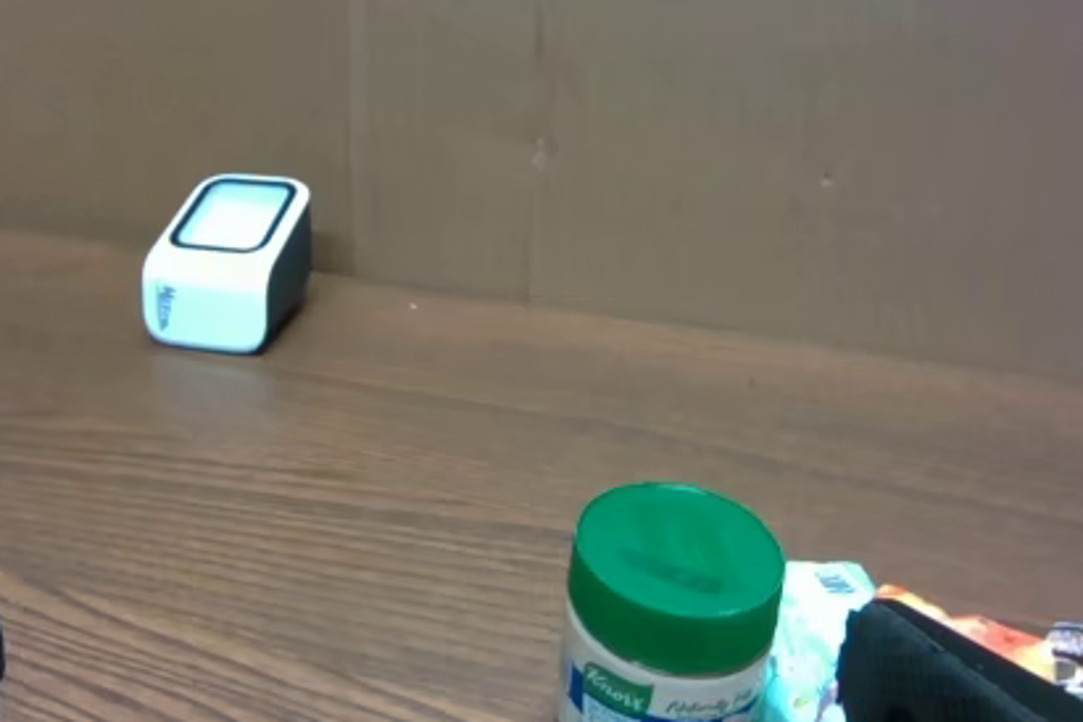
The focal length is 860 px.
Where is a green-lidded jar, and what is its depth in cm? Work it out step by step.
Pixel: (675, 570)
Edge pixels: (568, 625), (765, 658)
Size in pixels = sqrt((765 - 568)^2 + (658 - 625)^2) = 200 px
Physical size ≈ 5.9 cm
Distance = focal length * physical size / size in pixels = 860 * 5.9 / 200 = 25.4 cm
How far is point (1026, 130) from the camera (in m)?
0.497
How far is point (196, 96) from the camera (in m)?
0.695
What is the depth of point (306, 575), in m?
0.375
